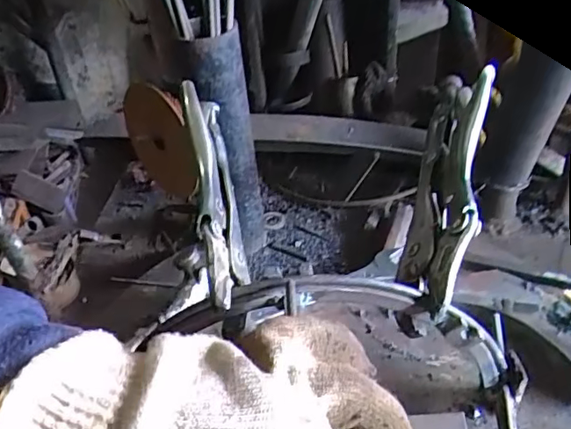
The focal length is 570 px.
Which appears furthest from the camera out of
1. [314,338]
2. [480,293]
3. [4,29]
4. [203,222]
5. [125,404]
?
[4,29]

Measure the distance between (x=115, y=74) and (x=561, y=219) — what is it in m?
1.932

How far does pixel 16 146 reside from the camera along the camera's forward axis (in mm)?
1820

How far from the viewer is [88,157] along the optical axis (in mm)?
2090

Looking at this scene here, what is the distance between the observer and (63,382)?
209 millimetres

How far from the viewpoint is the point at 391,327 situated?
0.454 meters

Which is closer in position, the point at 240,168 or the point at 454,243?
the point at 454,243

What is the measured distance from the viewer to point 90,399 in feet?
0.680

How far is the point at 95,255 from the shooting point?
1.908 ft

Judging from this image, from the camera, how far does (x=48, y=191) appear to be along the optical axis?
5.875 feet

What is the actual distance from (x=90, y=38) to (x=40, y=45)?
0.631ft

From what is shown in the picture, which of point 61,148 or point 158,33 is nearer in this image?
point 158,33

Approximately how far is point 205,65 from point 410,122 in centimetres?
28.9

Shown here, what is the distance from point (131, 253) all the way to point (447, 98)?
13.54 inches

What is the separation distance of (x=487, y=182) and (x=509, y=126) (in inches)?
2.38

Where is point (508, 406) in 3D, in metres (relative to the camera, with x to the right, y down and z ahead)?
(0.140, 0.121, 0.357)

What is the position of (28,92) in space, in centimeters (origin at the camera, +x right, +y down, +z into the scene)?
(-90.8, -43.0, 200.6)

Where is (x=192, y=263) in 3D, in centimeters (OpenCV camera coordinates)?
(-7.7, 4.0, 46.9)

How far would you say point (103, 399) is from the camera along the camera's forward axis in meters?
0.207

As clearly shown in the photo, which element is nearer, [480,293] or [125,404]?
[125,404]

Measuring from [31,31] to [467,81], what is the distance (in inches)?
67.21

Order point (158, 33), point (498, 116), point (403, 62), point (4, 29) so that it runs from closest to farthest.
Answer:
point (498, 116) → point (403, 62) → point (158, 33) → point (4, 29)

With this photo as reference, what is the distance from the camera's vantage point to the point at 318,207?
0.615 metres
